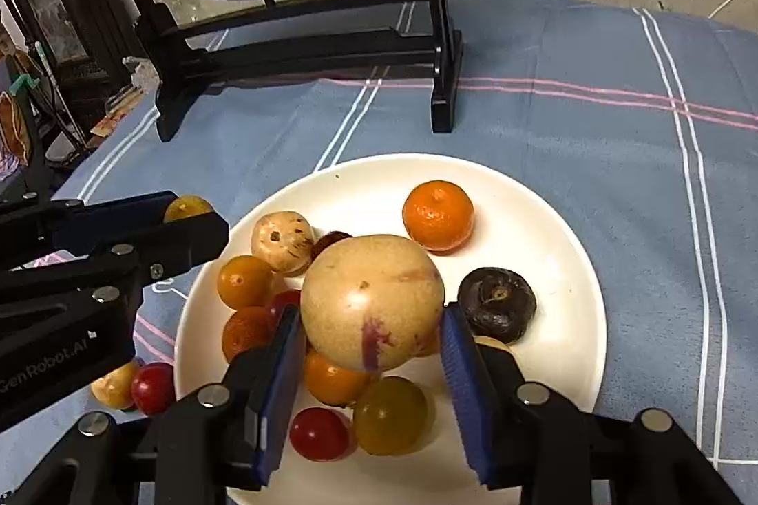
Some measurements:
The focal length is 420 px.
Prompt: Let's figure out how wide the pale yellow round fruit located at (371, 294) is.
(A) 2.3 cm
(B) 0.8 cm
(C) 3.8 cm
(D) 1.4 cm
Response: C

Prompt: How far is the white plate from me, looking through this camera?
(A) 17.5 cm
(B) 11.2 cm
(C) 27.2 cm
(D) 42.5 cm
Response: A

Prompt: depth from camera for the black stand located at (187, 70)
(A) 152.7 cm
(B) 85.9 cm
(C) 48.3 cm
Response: C

